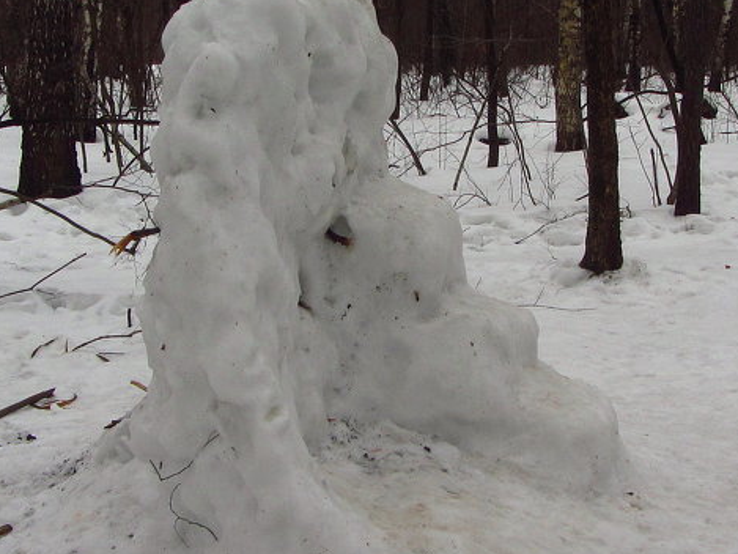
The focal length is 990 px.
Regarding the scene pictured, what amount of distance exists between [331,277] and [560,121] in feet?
23.3

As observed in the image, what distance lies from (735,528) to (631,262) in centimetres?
393

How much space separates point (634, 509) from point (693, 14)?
20.3 feet

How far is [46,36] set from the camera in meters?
8.34

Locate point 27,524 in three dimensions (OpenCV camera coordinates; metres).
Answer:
(-1.06, 0.77, 3.11)

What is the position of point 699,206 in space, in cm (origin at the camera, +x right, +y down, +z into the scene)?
(299, -64, 902)

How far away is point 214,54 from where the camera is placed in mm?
2562

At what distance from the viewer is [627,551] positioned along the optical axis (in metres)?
3.30

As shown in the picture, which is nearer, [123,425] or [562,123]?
[123,425]

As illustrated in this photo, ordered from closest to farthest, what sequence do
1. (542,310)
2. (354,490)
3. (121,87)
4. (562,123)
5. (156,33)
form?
(354,490)
(542,310)
(562,123)
(121,87)
(156,33)

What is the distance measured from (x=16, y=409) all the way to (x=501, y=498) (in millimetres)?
2286

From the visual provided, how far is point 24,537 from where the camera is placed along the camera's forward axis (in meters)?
2.99

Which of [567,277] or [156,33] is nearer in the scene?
[567,277]

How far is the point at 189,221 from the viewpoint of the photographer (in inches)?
101

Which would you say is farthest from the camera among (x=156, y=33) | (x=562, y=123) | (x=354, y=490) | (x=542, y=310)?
(x=156, y=33)

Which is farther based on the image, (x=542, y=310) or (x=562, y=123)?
(x=562, y=123)

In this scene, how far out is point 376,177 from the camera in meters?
3.68

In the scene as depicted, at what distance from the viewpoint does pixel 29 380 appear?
4.95 m

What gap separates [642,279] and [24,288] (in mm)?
4239

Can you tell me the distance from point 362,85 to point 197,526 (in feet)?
5.23

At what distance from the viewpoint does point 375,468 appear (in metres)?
3.37

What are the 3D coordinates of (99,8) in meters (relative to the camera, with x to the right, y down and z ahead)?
(-3.13, -3.13, 11.44)

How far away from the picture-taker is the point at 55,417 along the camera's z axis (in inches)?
174
